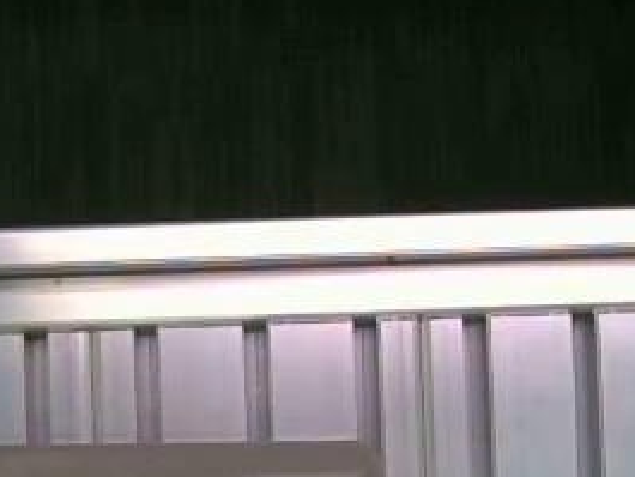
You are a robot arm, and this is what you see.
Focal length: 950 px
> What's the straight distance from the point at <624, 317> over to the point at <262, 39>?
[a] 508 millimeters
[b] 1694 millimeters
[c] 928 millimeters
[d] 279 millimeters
c
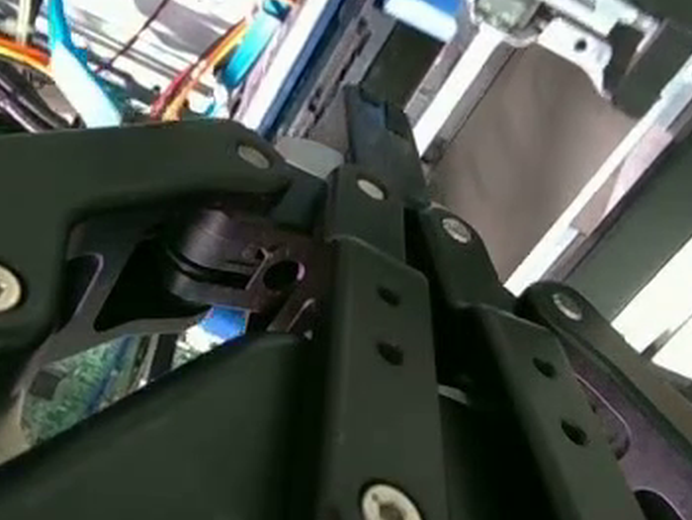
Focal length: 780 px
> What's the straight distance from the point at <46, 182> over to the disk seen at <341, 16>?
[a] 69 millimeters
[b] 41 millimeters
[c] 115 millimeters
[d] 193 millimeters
c
